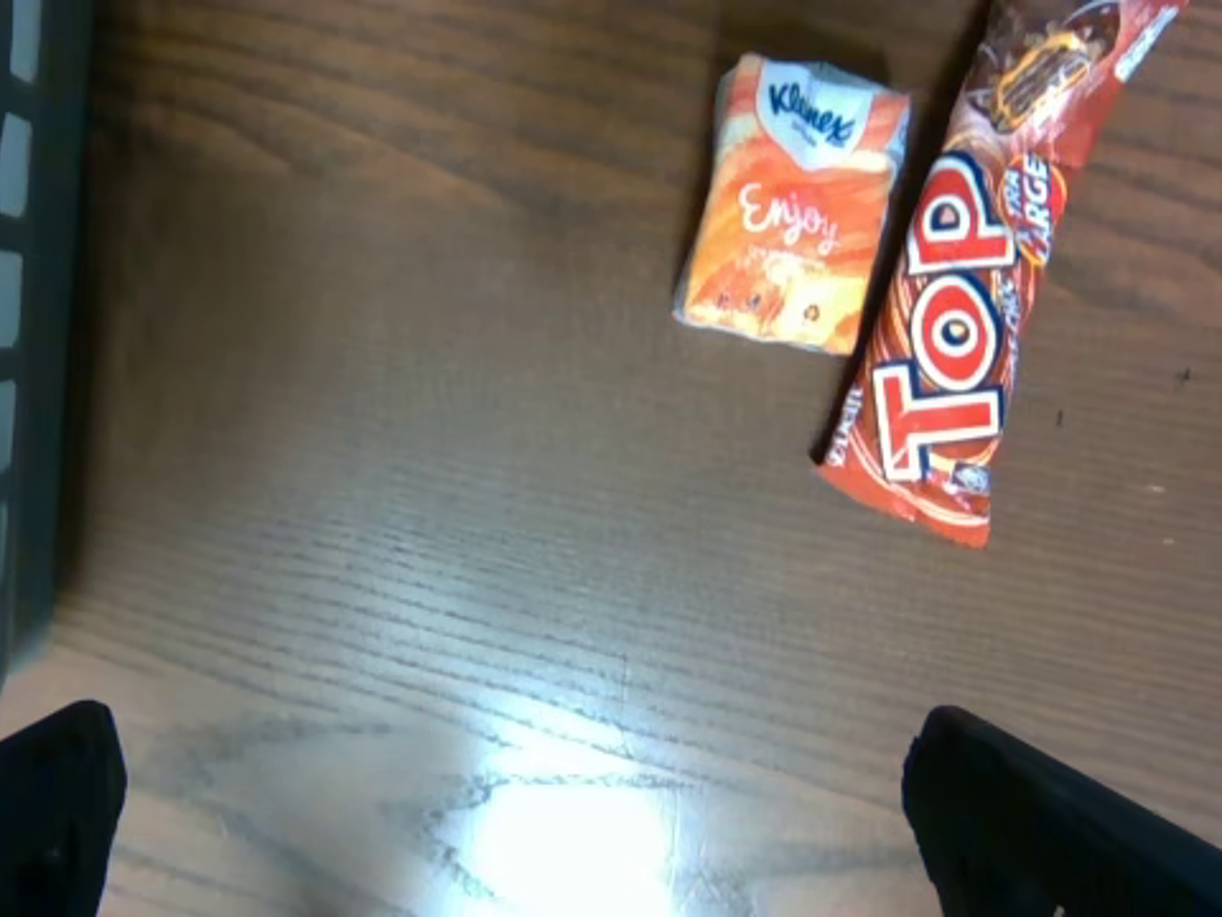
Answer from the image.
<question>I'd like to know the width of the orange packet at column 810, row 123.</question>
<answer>~0.049 m</answer>
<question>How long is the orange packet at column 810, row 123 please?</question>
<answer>~0.076 m</answer>
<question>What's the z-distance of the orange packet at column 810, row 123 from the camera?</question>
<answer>~0.224 m</answer>
